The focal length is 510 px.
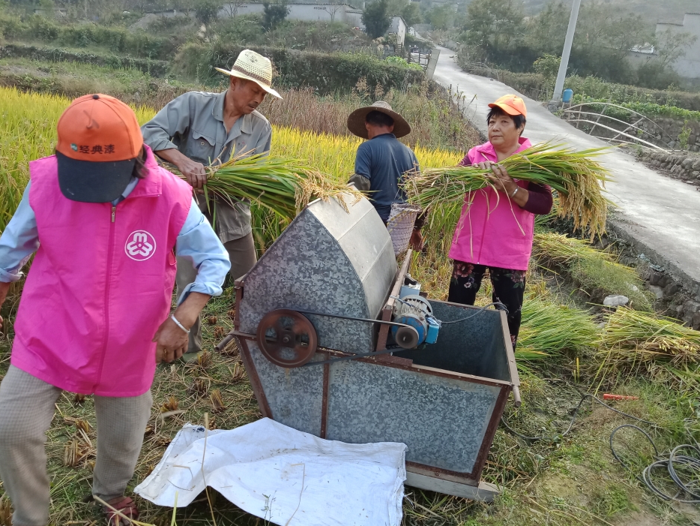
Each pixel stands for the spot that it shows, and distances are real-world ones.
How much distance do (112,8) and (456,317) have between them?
1810 inches

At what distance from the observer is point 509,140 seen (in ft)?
8.97

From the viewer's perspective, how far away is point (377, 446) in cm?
210

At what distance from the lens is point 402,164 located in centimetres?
358

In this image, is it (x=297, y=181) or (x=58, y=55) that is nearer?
(x=297, y=181)

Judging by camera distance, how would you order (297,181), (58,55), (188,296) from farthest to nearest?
(58,55) > (297,181) > (188,296)

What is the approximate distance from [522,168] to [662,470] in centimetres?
169

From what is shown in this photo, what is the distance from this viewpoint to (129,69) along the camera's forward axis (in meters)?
22.9

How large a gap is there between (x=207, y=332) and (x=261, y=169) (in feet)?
4.55

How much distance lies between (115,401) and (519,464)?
1864mm

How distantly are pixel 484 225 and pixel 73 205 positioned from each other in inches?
78.8

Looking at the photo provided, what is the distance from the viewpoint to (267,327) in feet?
6.49

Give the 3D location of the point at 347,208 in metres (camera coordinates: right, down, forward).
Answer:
(-0.01, -0.23, 2.17)

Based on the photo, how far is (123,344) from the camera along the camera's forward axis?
155 centimetres

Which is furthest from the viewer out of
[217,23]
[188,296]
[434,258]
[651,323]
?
[217,23]

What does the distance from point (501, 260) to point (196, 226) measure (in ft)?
5.65

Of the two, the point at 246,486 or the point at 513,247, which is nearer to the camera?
the point at 246,486

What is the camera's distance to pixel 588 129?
1657 cm

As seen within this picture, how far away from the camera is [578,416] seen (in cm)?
294

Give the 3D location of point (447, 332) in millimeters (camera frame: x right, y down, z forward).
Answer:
(522, 375, 2716)

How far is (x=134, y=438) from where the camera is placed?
1.74m

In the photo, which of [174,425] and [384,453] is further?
[174,425]

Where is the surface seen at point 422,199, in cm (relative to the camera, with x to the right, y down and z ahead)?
(41, -36, 287)
